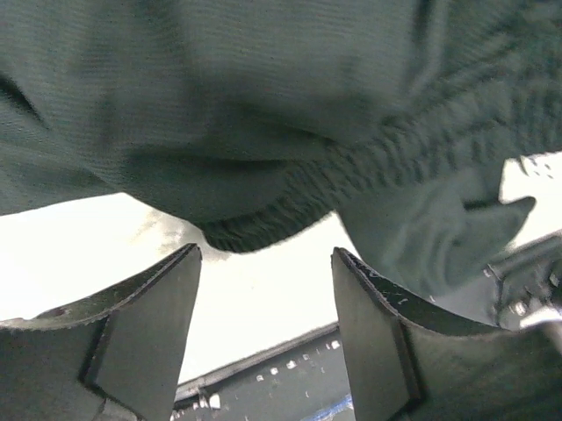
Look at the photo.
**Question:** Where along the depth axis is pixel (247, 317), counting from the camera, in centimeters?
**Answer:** Looks like 22.3 cm.

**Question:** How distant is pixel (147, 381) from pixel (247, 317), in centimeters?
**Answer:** Estimated: 13.4 cm.

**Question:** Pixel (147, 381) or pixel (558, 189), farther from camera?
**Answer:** I think pixel (558, 189).

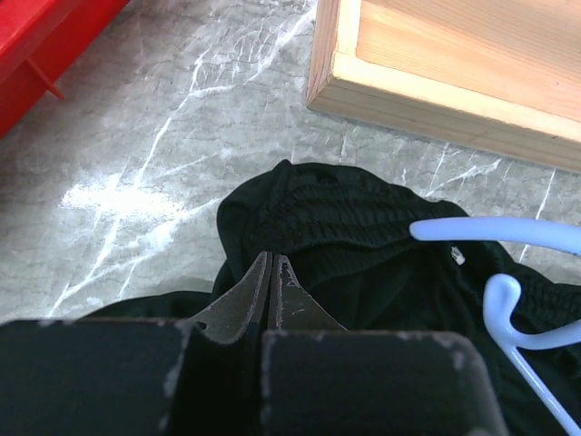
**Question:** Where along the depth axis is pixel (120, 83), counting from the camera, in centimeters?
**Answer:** Looks like 22.3 cm.

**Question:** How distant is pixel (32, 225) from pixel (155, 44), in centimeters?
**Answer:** Estimated: 13.6 cm.

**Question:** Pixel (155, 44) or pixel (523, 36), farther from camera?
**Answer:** I think pixel (523, 36).

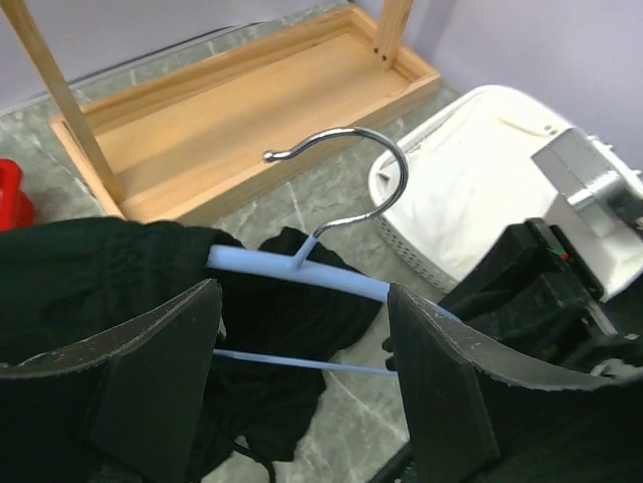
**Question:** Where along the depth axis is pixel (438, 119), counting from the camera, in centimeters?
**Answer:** Looks like 57.1 cm.

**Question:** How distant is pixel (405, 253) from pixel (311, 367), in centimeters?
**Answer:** Estimated: 19.2 cm.

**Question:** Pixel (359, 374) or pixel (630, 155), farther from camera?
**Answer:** I think pixel (630, 155).

